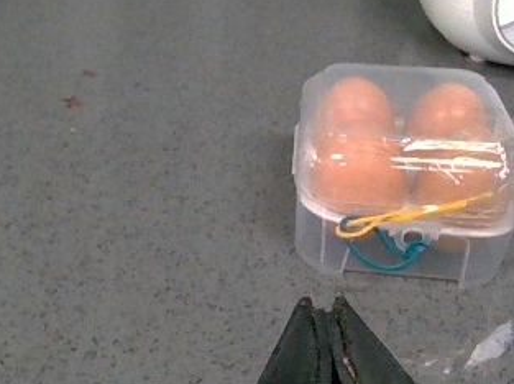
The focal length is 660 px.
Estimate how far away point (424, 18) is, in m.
0.634
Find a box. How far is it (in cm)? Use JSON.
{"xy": [409, 164], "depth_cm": 26.9}
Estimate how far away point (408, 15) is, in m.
0.639
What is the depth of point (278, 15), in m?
0.620
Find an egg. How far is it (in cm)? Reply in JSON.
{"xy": [449, 109], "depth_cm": 30.8}
